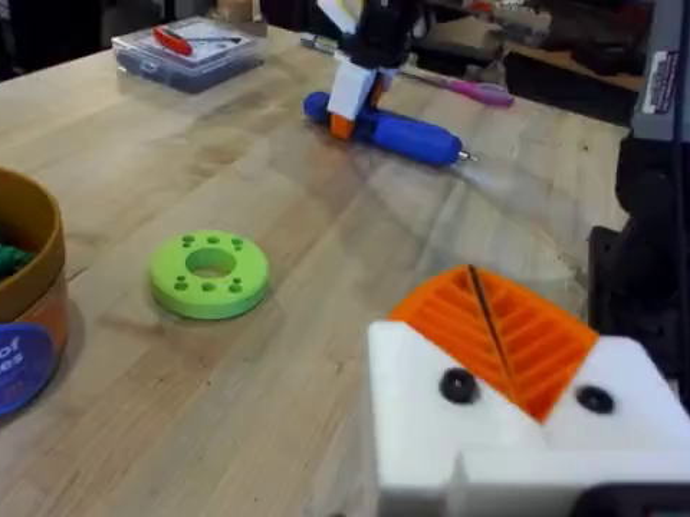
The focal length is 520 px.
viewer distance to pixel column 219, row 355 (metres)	0.354
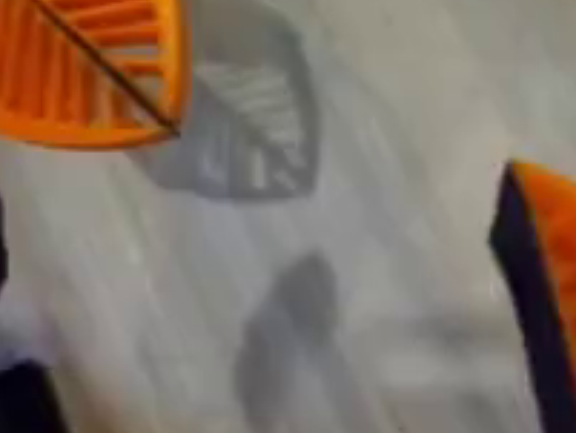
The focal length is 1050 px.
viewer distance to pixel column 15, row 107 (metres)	0.289
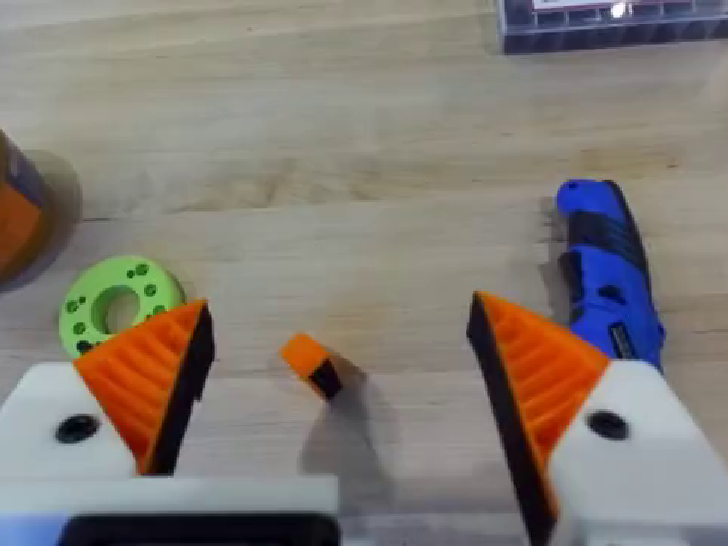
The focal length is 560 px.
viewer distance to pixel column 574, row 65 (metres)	0.473
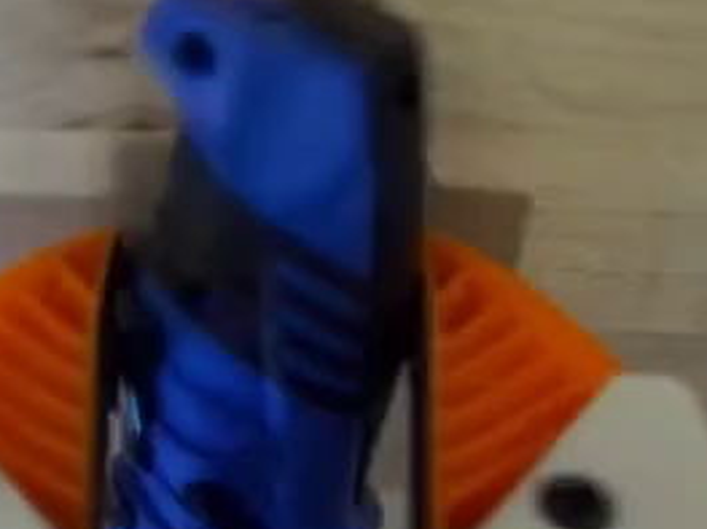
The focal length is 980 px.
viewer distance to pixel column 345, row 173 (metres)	0.178
